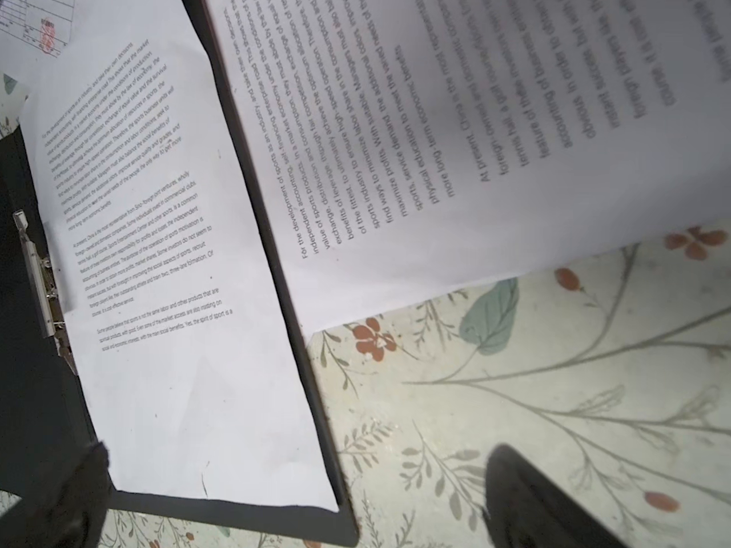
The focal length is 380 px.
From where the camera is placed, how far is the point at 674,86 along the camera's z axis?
12.5cm

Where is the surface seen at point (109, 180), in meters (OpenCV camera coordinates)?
(-0.172, -0.059, 0.231)

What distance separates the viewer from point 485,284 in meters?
0.155

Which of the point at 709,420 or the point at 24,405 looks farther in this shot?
the point at 24,405

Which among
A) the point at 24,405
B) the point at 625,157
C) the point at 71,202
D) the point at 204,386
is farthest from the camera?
the point at 24,405

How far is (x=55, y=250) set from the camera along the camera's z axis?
267 millimetres

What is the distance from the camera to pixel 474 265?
0.154 metres

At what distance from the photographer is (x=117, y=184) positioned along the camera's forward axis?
0.750 ft

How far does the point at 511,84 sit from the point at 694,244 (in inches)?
2.75

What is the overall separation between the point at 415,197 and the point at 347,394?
0.300 feet

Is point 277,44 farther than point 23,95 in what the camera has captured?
No

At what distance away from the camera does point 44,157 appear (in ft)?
0.845

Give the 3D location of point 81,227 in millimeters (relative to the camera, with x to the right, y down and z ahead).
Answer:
(-208, -32, 250)

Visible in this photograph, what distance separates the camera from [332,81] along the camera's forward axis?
0.162m

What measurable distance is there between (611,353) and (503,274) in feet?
0.128

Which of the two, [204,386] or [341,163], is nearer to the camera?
[341,163]

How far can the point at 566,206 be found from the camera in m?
0.140

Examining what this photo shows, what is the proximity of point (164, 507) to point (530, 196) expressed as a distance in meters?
0.289

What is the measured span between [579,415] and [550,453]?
0.058 feet

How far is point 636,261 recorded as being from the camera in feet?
0.448

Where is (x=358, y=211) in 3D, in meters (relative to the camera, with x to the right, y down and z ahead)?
(-0.004, -0.026, 0.168)

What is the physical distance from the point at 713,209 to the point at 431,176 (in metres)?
0.079

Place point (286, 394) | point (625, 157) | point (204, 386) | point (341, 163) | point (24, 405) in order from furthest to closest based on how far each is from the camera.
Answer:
1. point (24, 405)
2. point (204, 386)
3. point (286, 394)
4. point (341, 163)
5. point (625, 157)
